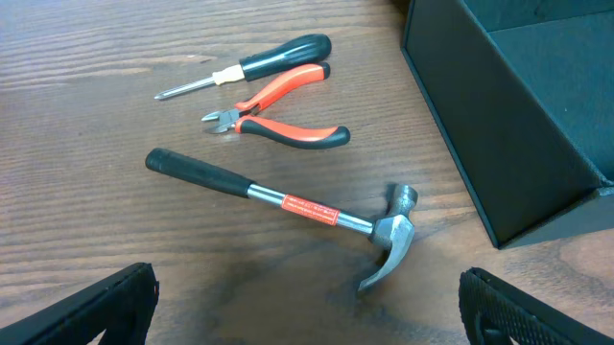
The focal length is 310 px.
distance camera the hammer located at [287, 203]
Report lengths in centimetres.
Roughly 18.9 centimeters
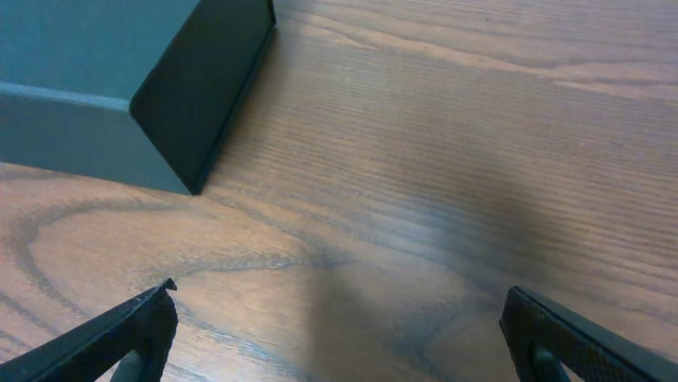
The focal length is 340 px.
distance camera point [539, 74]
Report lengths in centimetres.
Roughly 26.8 centimeters
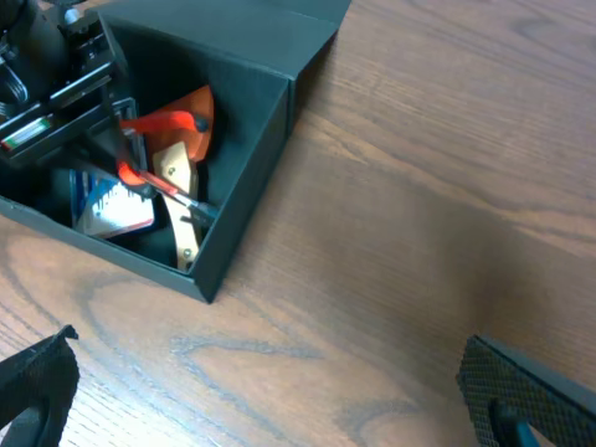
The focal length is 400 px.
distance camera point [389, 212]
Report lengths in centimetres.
Roughly 37.4 centimeters
